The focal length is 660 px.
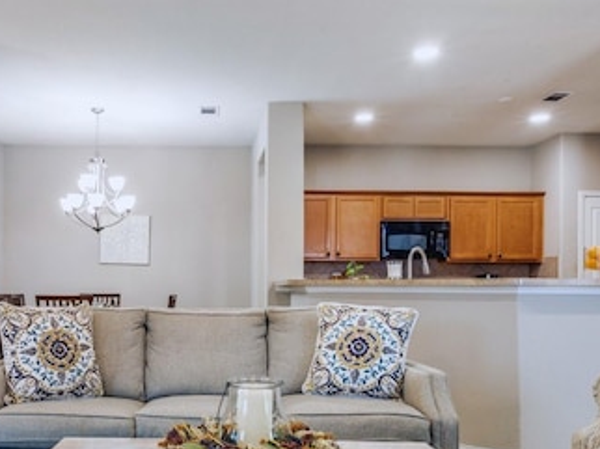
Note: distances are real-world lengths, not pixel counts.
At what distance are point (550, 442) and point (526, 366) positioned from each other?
0.49 metres

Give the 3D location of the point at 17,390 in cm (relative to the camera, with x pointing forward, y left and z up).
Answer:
(286, 130, -76)

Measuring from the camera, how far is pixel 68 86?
18.5 feet

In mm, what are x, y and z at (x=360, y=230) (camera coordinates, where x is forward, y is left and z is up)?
(7901, -674, -87)

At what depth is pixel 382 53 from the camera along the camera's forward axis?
16.7 ft

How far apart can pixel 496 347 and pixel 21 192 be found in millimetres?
5938

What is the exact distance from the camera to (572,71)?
5.72 m

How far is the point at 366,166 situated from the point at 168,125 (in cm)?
245

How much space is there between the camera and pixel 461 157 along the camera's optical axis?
331 inches

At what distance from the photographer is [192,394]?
10.7 ft

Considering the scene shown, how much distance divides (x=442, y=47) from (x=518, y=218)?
3709 millimetres

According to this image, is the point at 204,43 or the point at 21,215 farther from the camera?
the point at 21,215

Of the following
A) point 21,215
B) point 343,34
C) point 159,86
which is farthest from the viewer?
point 21,215

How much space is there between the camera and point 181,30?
4.54m

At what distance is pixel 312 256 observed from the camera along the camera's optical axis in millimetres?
7789

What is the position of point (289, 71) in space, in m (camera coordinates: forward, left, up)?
(5.43, 0.11, 1.18)

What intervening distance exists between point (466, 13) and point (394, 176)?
3.80 meters

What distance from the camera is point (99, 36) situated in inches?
180

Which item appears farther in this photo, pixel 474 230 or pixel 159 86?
pixel 474 230

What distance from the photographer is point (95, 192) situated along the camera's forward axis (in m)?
6.46

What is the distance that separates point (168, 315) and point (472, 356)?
2.09 metres

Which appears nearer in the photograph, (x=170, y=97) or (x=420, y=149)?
(x=170, y=97)

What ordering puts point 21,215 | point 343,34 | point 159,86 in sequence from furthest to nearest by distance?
point 21,215
point 159,86
point 343,34
